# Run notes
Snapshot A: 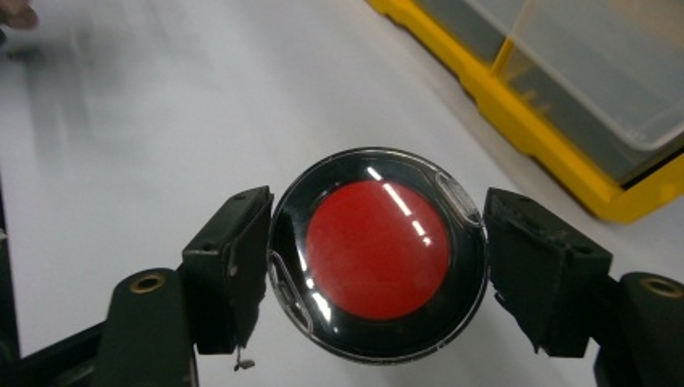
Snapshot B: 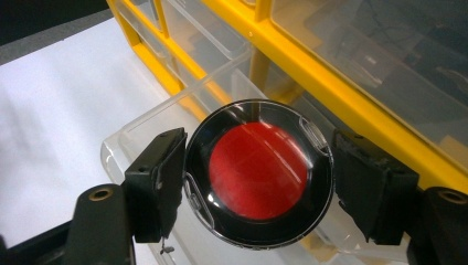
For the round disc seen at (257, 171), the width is 4.9 cm.
